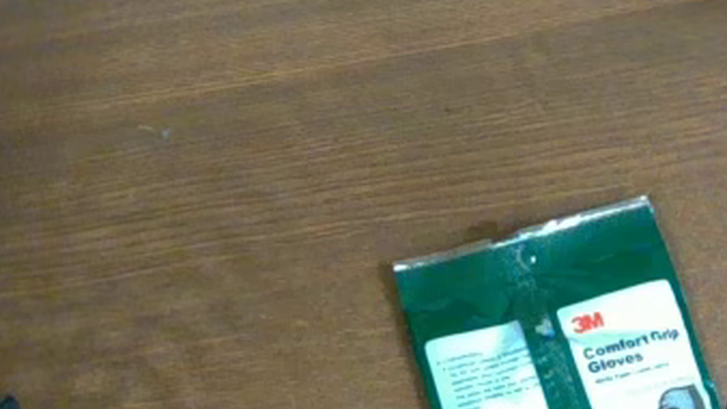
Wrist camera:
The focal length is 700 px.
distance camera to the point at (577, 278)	0.36 m
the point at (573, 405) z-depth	0.34 m
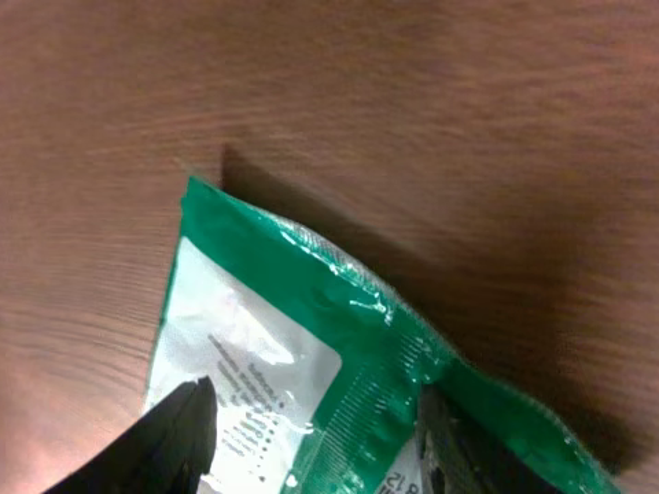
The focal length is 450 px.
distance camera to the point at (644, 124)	0.08 m
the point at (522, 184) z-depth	0.09 m
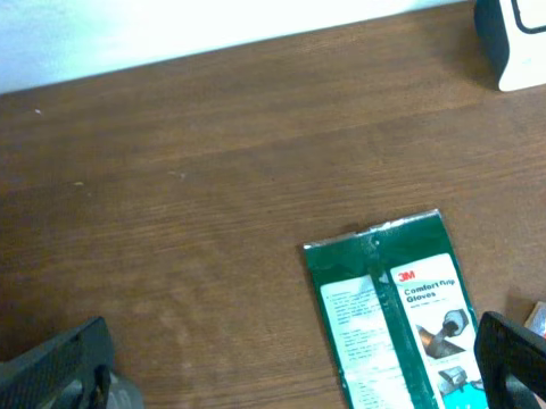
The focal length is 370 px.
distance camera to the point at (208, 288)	0.39 m
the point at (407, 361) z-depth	0.32 m
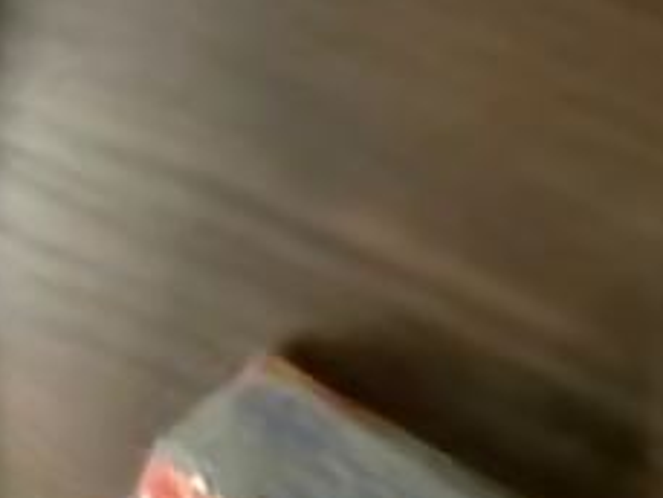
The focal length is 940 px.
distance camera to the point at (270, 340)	0.12 m
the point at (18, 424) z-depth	0.14 m
